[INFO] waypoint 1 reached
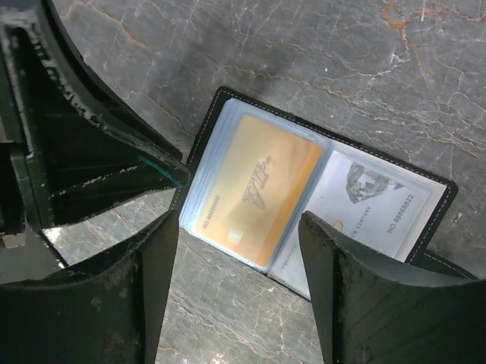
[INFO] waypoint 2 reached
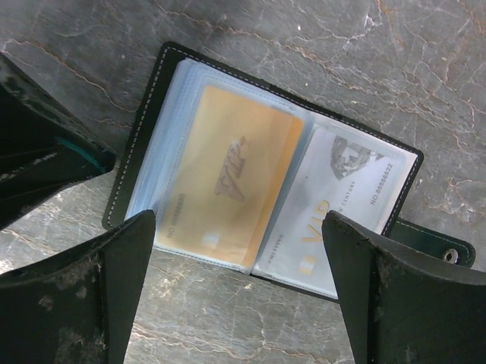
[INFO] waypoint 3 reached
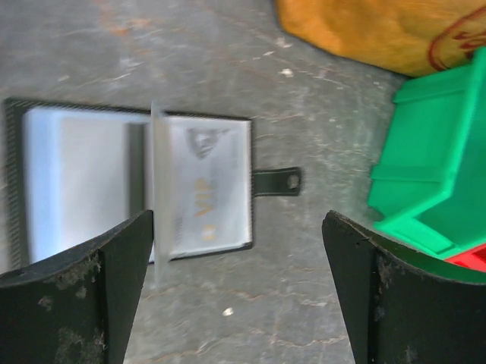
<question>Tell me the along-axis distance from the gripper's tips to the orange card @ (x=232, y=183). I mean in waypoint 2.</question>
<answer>~1.8 centimetres</answer>
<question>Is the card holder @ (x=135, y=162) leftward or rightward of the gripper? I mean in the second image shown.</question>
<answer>Left</answer>
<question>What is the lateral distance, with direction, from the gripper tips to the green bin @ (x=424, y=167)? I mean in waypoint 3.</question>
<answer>Right: 16.6 centimetres</answer>
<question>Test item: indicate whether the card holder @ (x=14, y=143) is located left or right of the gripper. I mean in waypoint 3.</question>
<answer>Left</answer>
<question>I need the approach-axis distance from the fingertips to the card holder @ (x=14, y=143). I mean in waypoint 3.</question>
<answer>~4.1 centimetres</answer>
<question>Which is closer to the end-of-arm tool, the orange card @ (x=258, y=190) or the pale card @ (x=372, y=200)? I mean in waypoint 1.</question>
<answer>The orange card</answer>
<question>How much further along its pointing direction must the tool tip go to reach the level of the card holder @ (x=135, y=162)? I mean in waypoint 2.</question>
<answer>~2.6 centimetres</answer>
